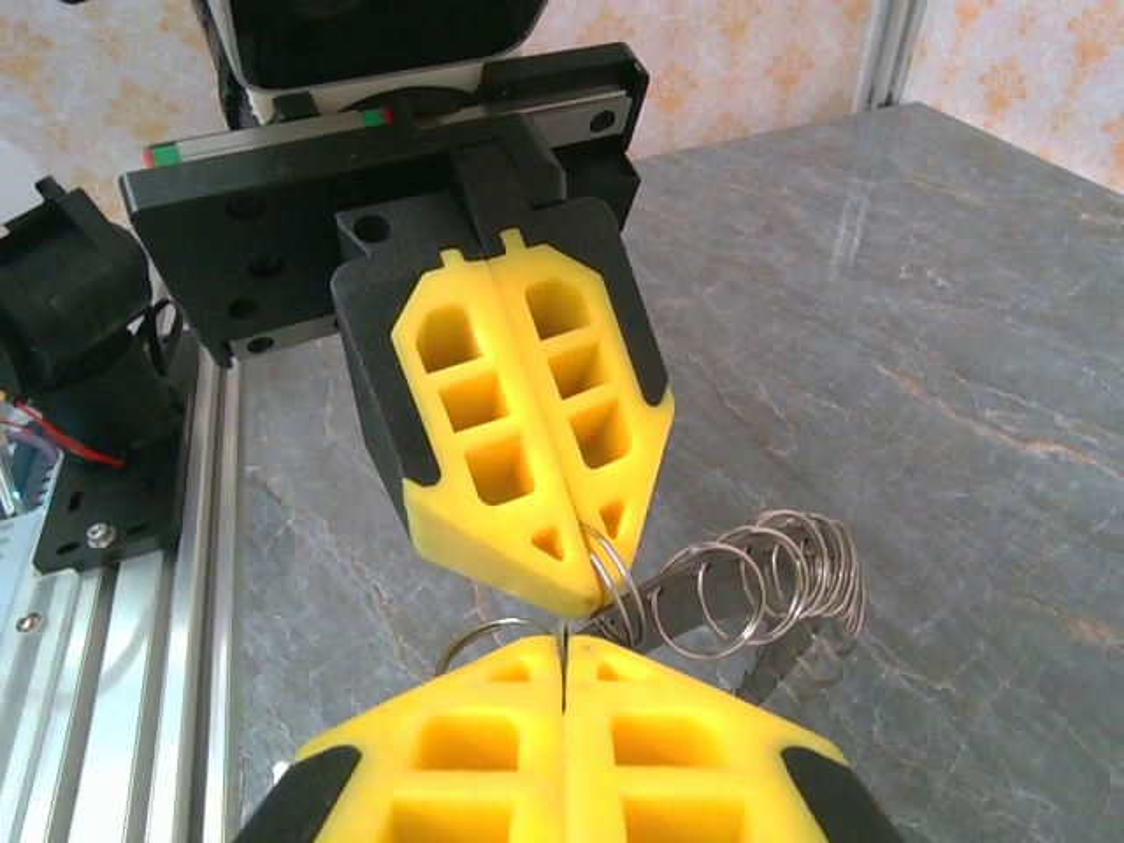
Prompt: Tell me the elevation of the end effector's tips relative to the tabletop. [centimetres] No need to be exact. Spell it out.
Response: Twenty centimetres

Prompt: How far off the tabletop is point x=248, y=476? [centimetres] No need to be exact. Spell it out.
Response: Zero centimetres

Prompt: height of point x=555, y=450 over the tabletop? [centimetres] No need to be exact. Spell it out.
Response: Twenty centimetres

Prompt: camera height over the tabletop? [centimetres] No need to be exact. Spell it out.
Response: Twenty-nine centimetres

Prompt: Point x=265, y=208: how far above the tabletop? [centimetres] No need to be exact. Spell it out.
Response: Twenty-three centimetres

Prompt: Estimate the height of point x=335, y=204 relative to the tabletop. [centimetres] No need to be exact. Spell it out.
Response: Twenty-three centimetres

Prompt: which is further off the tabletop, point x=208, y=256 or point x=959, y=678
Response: Point x=208, y=256

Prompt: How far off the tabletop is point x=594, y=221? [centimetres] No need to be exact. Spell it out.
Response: Twenty-two centimetres

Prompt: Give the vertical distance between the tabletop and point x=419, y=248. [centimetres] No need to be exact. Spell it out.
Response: Twenty-three centimetres

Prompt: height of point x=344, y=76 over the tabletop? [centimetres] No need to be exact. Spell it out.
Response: Twenty-five centimetres

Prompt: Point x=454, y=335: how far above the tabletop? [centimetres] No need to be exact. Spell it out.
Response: Twenty-one centimetres

